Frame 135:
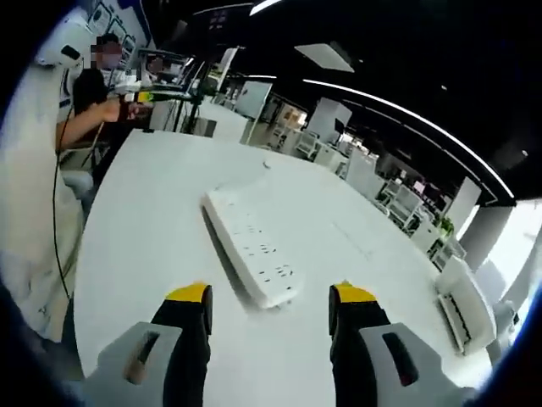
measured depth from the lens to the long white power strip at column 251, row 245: 236 millimeters
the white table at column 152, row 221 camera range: 232 millimeters
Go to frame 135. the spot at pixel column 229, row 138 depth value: 2129 millimeters
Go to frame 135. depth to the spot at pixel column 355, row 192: 1017 millimeters
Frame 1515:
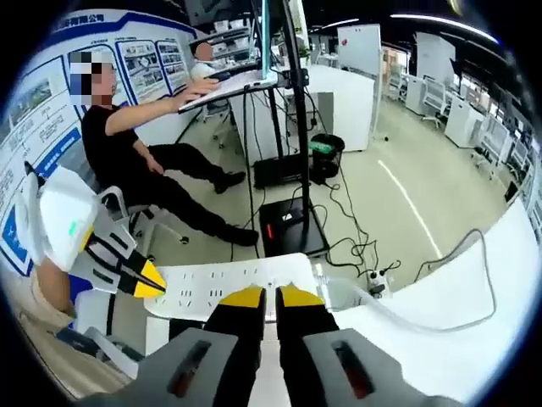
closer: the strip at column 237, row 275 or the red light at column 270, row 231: the strip
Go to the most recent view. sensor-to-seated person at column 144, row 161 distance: 857 millimeters
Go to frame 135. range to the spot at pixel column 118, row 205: 214 millimeters
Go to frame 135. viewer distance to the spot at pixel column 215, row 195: 306 millimeters
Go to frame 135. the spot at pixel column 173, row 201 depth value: 291 millimeters
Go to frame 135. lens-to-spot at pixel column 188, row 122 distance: 1104 millimeters
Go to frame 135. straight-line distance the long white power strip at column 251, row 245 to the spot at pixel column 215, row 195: 124 millimeters
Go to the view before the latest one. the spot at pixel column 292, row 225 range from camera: 395 millimeters
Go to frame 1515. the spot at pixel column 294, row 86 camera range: 471 millimeters
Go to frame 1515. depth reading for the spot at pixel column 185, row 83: 2697 millimeters
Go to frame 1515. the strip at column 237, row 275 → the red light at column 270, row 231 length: 868 millimeters
